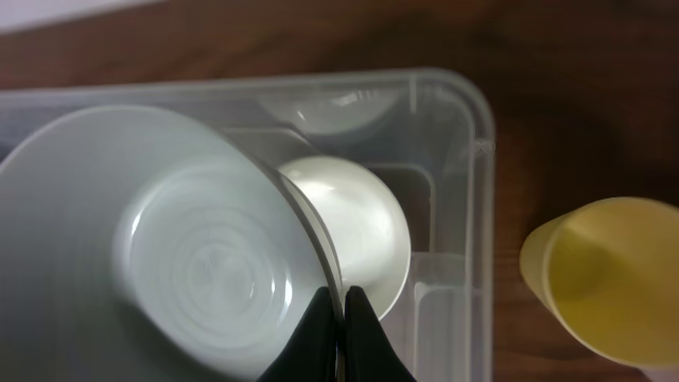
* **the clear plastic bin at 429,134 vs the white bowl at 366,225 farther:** The clear plastic bin.
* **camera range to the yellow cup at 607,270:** 21.6cm.
